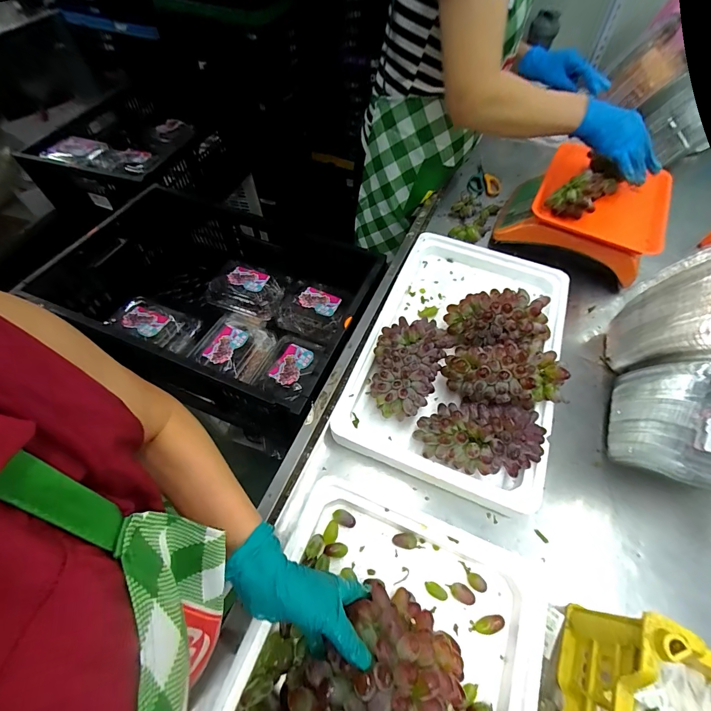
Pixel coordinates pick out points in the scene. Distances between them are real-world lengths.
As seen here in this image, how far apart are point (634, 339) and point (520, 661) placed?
19.31 inches

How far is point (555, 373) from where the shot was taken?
50.8 cm

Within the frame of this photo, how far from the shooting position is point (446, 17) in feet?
1.693

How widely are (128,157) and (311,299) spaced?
1000 millimetres

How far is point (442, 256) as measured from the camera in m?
0.742

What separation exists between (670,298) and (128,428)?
0.677m

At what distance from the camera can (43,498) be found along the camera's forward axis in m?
0.148

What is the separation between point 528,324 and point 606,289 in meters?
0.356

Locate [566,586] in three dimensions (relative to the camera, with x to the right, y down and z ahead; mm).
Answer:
(276, 302, 452)

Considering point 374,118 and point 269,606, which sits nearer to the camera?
point 269,606

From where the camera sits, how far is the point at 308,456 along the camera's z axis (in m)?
0.531

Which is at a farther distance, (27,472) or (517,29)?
(517,29)

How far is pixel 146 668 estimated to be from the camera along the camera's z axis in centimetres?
16.6

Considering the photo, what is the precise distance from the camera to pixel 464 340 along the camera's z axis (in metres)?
0.586

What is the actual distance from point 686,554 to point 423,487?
37.1 centimetres

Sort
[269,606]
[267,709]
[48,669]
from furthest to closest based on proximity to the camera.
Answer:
1. [267,709]
2. [269,606]
3. [48,669]

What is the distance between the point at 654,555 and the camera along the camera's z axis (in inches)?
18.84

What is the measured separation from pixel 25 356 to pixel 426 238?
27.77 inches

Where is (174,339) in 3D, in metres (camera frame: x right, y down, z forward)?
(-0.429, -0.038, 0.823)

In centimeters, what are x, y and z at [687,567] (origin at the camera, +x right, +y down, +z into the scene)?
(45.3, 29.0, 47.2)

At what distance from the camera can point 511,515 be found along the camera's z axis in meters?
0.495

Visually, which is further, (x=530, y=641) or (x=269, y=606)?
(x=530, y=641)

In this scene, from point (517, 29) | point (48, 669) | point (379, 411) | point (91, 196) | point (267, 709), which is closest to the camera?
point (48, 669)
